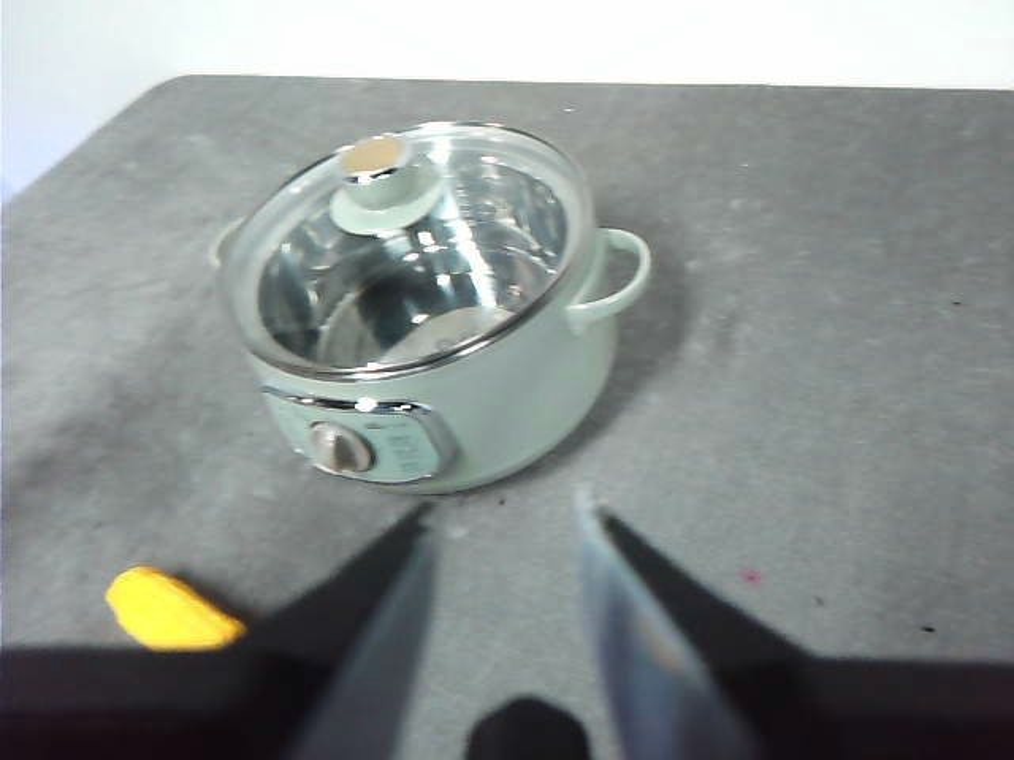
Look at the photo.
Confirm or deny: the pot near column 461, row 398 is wider than 100 millimetres. Answer in JSON.
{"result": true}

Estimate how far from the lens the pot near column 461, row 398 is. [millimeters] Answer in JSON.
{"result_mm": 389}

Find the distance between the corn near column 165, row 610 and the camera. [millimeters] Answer in JSON.
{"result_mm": 431}

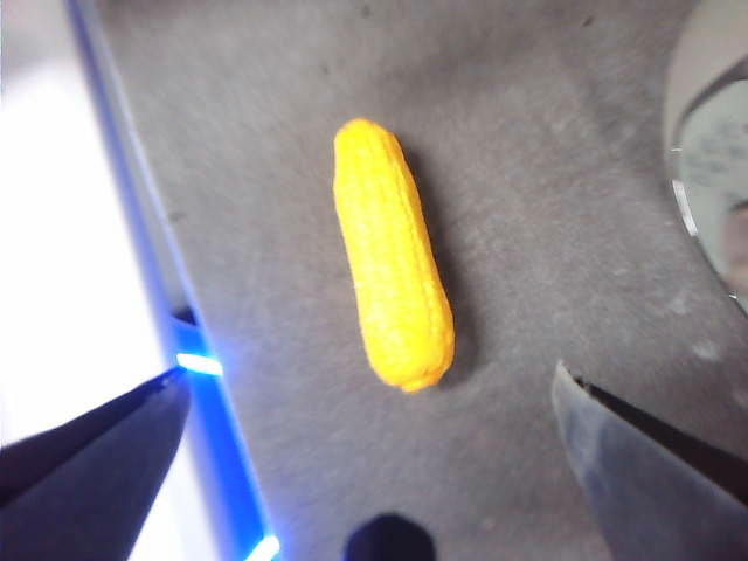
Confirm or deny: the corn near column 392, row 258 is wider than 20 millimetres. Answer in JSON.
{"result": true}

Estimate how far from the lens the corn near column 392, row 258 is. [millimeters] Answer in JSON.
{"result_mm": 230}

